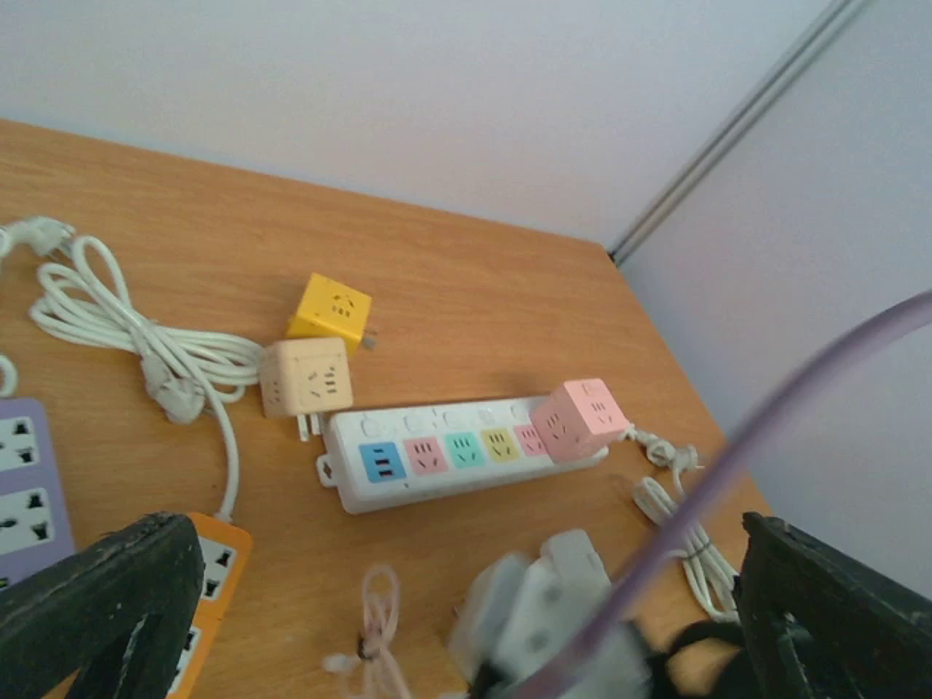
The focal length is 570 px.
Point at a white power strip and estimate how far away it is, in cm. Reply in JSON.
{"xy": [389, 457], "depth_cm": 46.3}
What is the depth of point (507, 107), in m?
0.70
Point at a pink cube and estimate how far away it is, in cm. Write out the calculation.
Location: (580, 418)
Edge pixels: (543, 441), (612, 397)
Size in pixels = √((612 − 543)² + (441 − 397)²) = 82 px
Real size ≈ 8.0 cm
Distance from the camera = focal length × real size / size in pixels = 570 × 8.0 / 82 = 55.6 cm
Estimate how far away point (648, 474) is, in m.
0.66
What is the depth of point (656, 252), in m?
0.97
